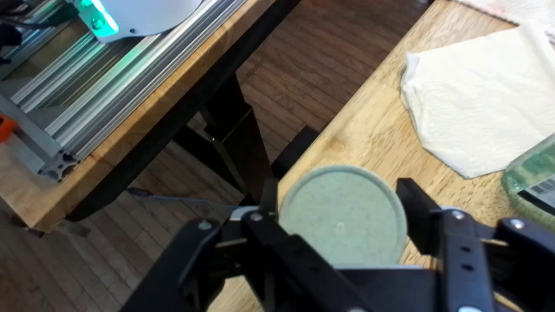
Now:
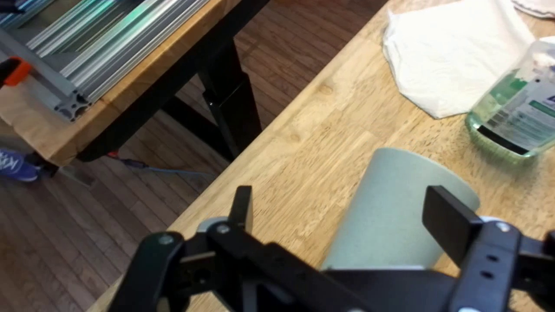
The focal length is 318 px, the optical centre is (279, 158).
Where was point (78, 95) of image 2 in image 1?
[64, 155]
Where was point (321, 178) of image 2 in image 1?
hidden
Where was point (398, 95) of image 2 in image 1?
[421, 150]
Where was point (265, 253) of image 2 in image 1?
on the gripper
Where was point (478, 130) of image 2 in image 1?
[519, 193]
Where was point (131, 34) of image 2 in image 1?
[122, 84]
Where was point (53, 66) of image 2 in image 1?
[39, 122]
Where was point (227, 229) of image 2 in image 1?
on the gripper
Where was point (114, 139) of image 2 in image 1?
[107, 193]
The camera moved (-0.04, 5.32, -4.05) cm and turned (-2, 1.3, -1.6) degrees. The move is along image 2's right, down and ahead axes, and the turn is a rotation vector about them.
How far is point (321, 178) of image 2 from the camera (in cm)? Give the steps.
In image 1: hidden, so can't triangulate
Depth by eye ≈ 30.8 cm
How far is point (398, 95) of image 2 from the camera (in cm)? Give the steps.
In image 1: (421, 150)
Lens distortion: small
Corrected for the turn = (421, 150) rotated by (2, -1.3, 1.6) degrees = (413, 143)
Parallax in y = 143 - 95 = 48 px
Pixels from centre = 143 - 158 = -15 px
Depth = (focal length × move down - pixels from centre × move ahead) / parallax = (318 × 5.32 - (-15) × (-4.05)) / 48 = (1691.76 - 60.75) / 48 = 1631.01 / 48 = 34.0 cm
